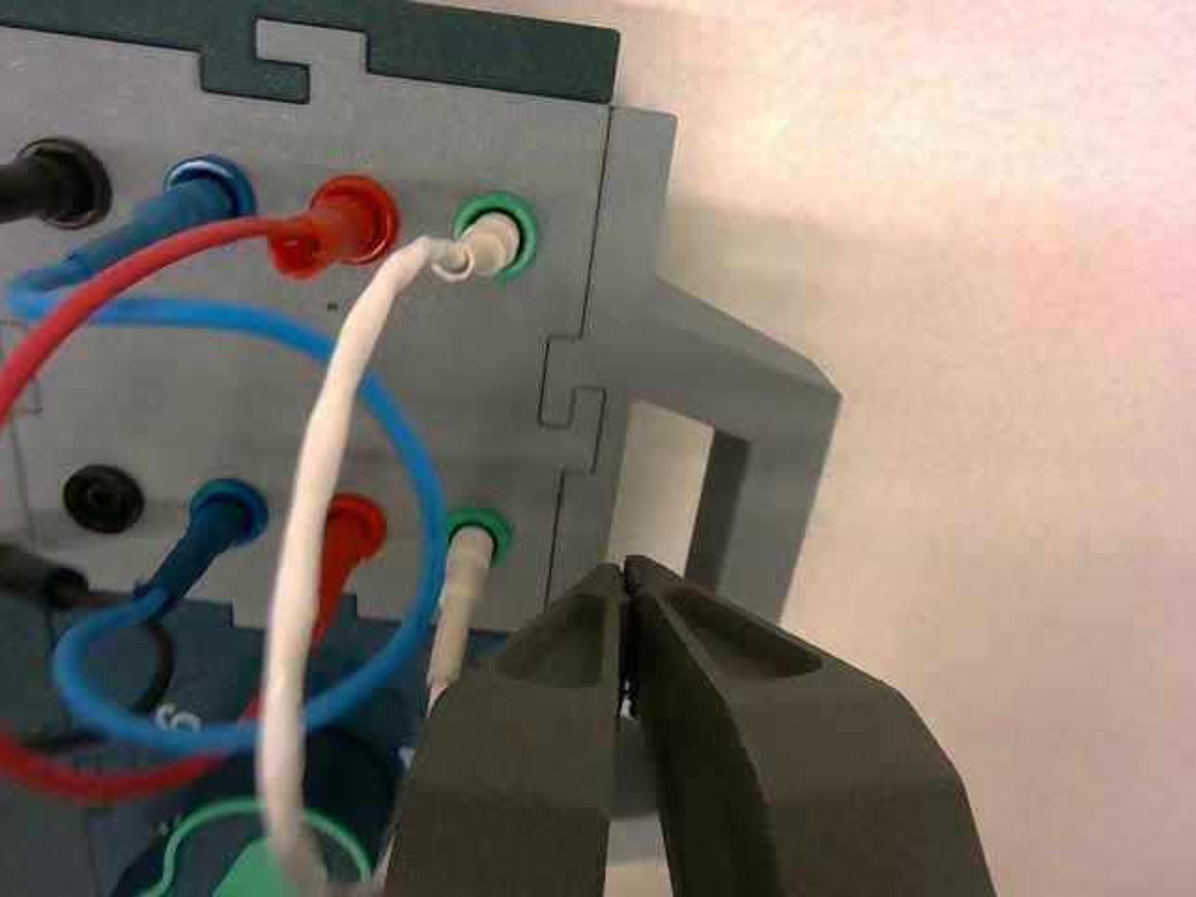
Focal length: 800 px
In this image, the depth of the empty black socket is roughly 16 centimeters.
